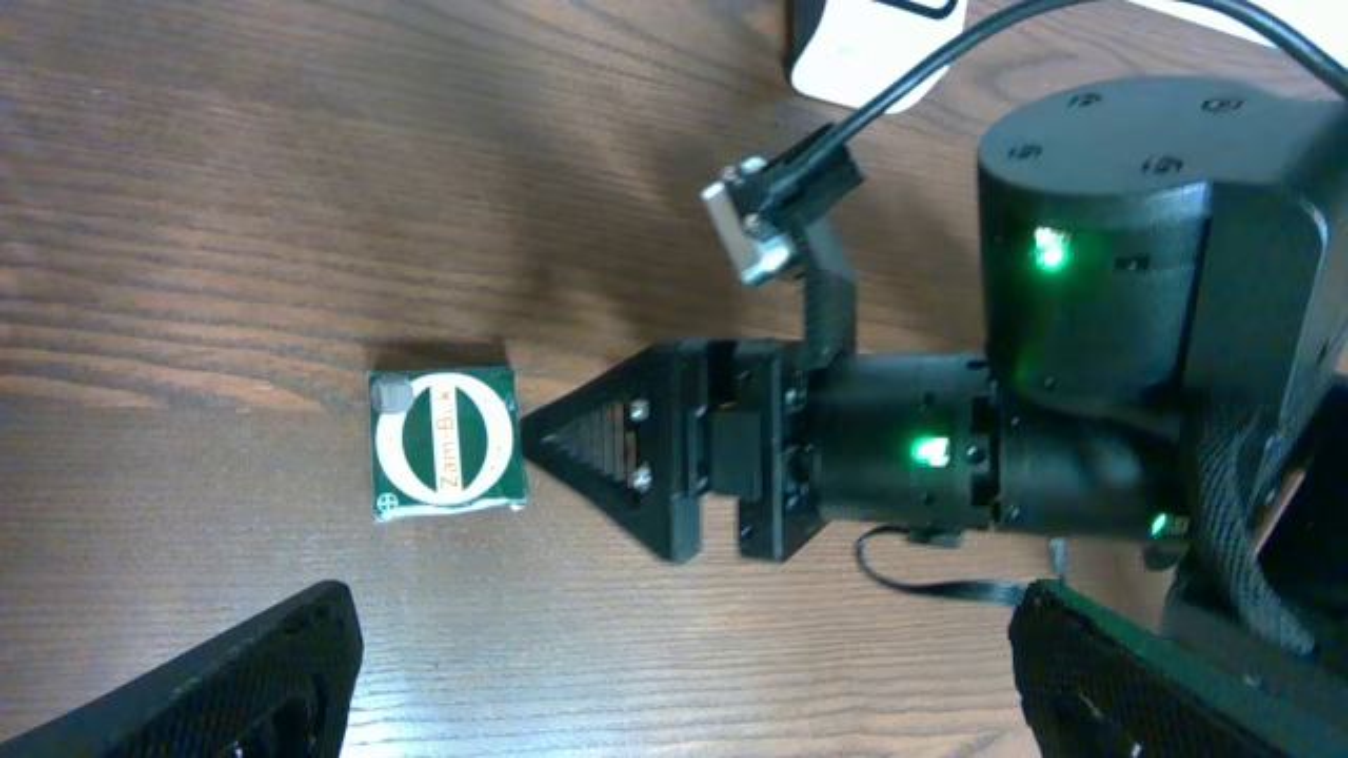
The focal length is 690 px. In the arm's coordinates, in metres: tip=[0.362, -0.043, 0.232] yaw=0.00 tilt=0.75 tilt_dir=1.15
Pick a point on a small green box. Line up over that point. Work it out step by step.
Small green box: pixel (447, 453)
Where the gripper would land: (488, 552)
Offset right in the picture ≈ -0.023 m
Offset up in the picture ≈ 0.042 m
Picture right, in the arm's axes = (cos(yaw), sin(yaw)) = (cos(0.00), sin(0.00)) = (1.000, 0.000)
Picture up, in the arm's axes = (-sin(yaw), cos(yaw)) = (0.000, 1.000)
Move = offset right * picture right + offset up * picture up = -0.023 * (1.000, 0.000) + 0.042 * (0.000, 1.000) = (-0.023, 0.042) m
New position = tip + move = (0.362, -0.043) + (-0.023, 0.042) = (0.339, -0.001) m
Distance to move = sqrt((-0.023)^2 + 0.042^2) = 0.048 m
Lined up to begin with (within 0.02 m)? 0.048 >= 0.02, so no
